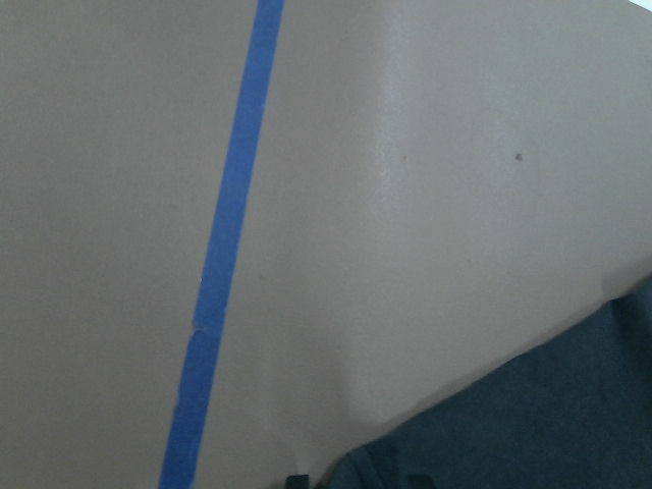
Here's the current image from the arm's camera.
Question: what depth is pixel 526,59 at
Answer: 227mm or so.

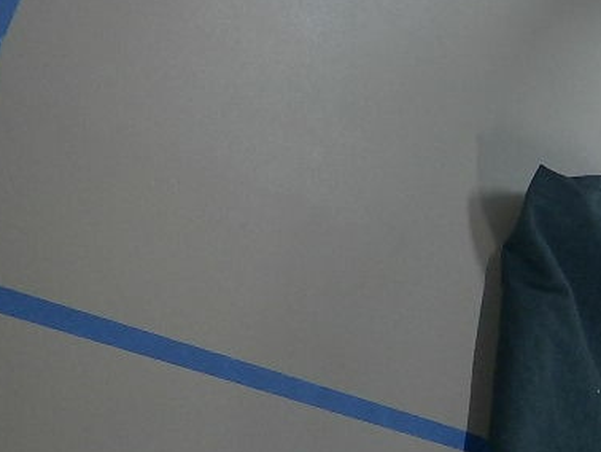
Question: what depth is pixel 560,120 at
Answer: 477mm or so.

